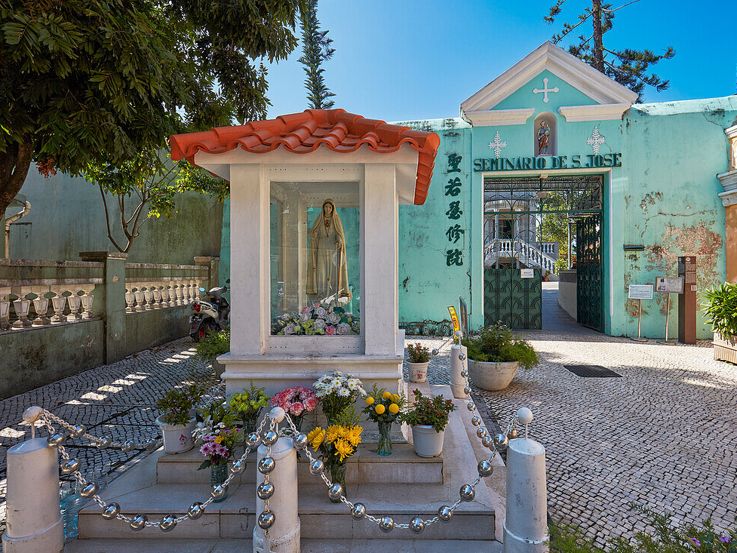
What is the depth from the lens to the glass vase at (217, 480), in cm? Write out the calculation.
Opposite edges: (219, 463), (219, 502)
True span across the line of sight ≈ 28.2 cm
Span in pixels = 502 − 463 = 39 px
Focal length ≈ 380 px
Distance = focal length × true span ÷ span in pixels = 380 × 28.2 ÷ 39 = 274.8 cm
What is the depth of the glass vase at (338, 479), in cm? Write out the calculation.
Opposite edges: (337, 463), (339, 502)
True span across the line of sight ≈ 27.8 cm
Span in pixels = √((339 − 337)² + (502 − 463)²) = 39 px
Distance = focal length × true span ÷ span in pixels = 380 × 27.8 ÷ 39 = 270.9 cm
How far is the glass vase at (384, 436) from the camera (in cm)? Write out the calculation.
Opposite edges: (385, 422), (385, 455)
True span across the line of sight ≈ 26.9 cm
Span in pixels = 455 − 422 = 33 px
Distance = focal length × true span ÷ span in pixels = 380 × 26.9 ÷ 33 = 309.8 cm
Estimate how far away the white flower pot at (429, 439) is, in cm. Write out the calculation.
Opposite edges: (413, 440), (443, 440)
True span across the line of sight ≈ 24.0 cm
Span in pixels = 443 − 413 = 30 px
Distance = focal length × true span ÷ span in pixels = 380 × 24.0 ÷ 30 = 304.0 cm
